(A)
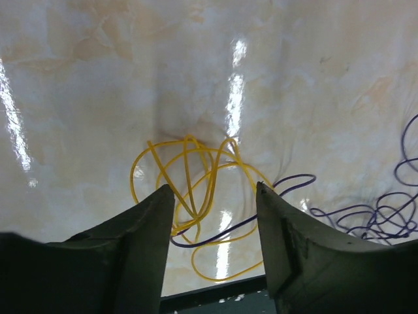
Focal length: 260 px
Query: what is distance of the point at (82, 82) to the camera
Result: about 137 millimetres
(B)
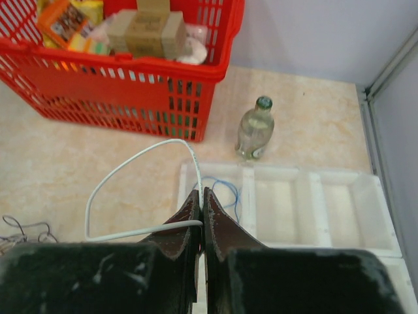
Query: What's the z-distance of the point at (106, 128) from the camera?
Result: about 591 millimetres
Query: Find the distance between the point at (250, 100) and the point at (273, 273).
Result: about 654 millimetres
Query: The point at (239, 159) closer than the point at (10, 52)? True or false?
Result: false
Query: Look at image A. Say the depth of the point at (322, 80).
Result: about 181 millimetres
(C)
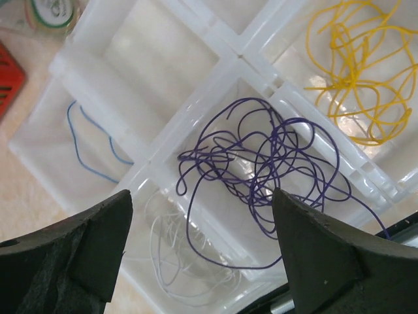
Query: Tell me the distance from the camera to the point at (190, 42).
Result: about 280 millimetres
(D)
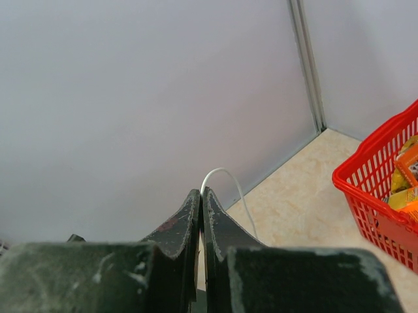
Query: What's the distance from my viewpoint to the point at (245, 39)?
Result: about 710 millimetres
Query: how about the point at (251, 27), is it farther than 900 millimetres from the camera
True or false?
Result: false
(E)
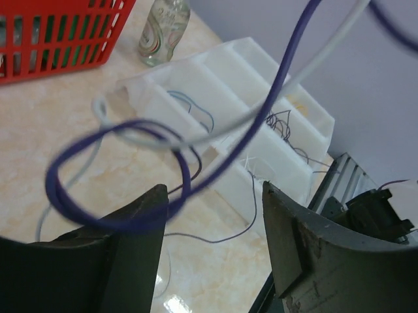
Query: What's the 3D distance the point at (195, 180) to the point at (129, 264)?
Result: about 314 millimetres
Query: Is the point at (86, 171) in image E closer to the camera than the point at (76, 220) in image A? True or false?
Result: false
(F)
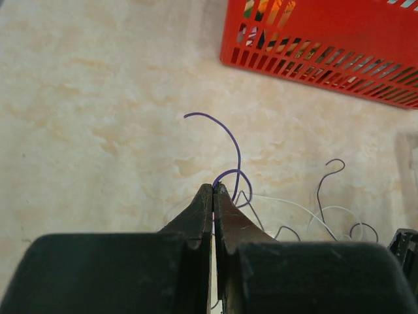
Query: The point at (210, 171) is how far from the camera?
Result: about 374 millimetres
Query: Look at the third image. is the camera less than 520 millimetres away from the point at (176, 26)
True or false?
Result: true
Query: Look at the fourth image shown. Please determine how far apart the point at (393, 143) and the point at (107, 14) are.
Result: about 696 millimetres
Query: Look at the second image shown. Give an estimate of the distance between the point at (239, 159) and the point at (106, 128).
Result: about 313 millimetres
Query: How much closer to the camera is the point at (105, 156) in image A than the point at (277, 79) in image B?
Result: 544 millimetres
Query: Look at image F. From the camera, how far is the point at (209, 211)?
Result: about 101 millimetres
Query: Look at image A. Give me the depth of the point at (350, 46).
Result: about 176 millimetres
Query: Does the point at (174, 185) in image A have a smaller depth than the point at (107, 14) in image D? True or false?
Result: true
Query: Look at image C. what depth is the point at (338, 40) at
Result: about 236 millimetres
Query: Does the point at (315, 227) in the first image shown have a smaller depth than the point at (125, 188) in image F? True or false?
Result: true
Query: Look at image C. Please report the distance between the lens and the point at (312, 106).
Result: about 185 millimetres
